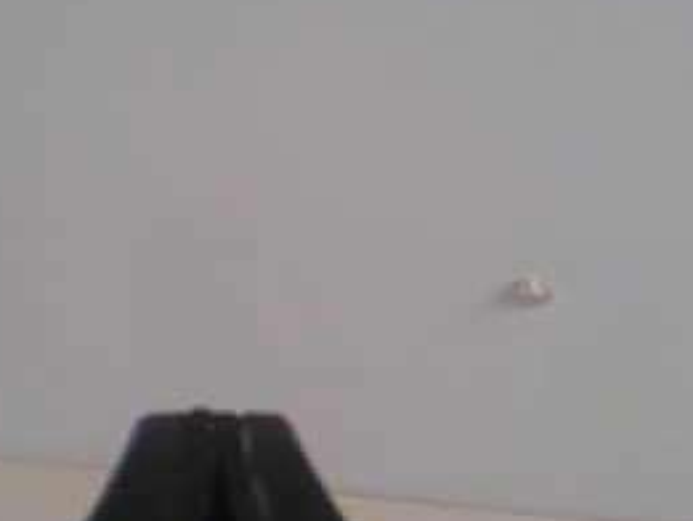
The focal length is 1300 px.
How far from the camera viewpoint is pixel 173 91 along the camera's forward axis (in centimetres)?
61.5

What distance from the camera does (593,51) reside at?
0.614m

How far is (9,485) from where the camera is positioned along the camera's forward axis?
26.84 inches

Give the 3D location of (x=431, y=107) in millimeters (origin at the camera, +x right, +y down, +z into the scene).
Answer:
(40, -72, 622)

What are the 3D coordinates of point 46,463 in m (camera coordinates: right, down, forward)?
(-0.161, 0.109, 0.700)

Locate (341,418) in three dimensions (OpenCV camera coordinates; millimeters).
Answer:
(-3, 82, 692)

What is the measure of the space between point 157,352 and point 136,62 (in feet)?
0.509

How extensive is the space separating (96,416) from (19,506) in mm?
60

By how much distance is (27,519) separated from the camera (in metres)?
0.648

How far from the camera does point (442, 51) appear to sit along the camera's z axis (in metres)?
0.611

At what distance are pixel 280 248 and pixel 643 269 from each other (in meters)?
0.177

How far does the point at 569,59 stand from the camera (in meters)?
0.615

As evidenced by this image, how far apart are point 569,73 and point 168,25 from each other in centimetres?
18.8

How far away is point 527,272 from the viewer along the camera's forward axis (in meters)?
0.659

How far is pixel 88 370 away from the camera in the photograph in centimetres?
67.7

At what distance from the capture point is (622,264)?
2.160 ft

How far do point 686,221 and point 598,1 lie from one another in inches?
4.68

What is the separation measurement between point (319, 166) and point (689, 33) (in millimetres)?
179
